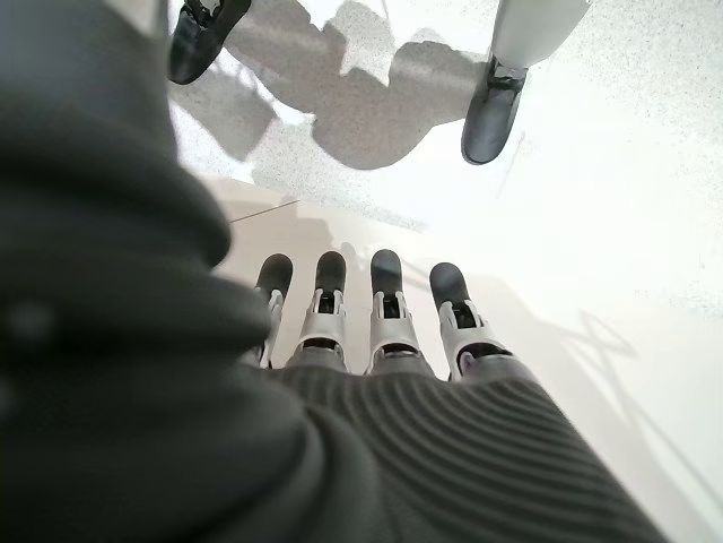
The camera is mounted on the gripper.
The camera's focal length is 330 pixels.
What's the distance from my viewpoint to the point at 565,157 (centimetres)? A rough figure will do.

48 centimetres.

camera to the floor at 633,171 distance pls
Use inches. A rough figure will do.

19 inches.

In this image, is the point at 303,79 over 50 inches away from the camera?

Nope.

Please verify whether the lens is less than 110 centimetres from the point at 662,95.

Yep.

